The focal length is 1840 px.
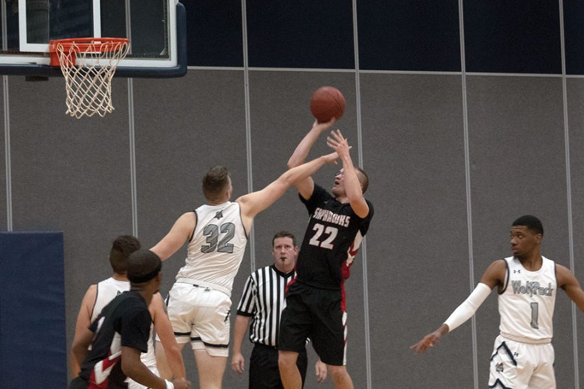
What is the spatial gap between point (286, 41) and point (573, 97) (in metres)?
4.50

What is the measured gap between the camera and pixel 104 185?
21.3m

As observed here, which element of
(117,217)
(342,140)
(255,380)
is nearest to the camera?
(342,140)

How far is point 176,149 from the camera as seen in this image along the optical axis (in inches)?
866

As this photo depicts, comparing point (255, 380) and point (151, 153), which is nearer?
point (255, 380)

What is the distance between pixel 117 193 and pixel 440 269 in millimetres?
4745

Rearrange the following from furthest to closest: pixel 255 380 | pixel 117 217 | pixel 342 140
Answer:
1. pixel 117 217
2. pixel 255 380
3. pixel 342 140

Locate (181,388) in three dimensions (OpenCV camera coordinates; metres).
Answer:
(-0.65, 1.13, 10.80)

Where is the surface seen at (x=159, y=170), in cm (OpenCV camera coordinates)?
(-156, -28, 2183)

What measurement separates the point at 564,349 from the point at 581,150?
2738 millimetres

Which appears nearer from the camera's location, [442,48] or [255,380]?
[255,380]

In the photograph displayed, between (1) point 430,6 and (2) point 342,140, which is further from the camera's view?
(1) point 430,6

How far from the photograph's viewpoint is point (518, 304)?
47.7 feet

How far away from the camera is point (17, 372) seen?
19906 mm

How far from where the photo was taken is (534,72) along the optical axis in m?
25.1

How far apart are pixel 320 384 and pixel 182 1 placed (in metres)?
4.98

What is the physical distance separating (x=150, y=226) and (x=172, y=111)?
1471 mm

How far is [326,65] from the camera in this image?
77.0ft

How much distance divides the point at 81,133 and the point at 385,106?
14.6ft

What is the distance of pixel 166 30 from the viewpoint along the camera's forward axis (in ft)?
57.9

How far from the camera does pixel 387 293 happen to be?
23.4 m

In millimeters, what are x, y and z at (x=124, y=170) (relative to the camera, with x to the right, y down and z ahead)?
(-1960, -281, 21531)

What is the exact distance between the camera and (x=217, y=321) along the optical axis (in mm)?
14797
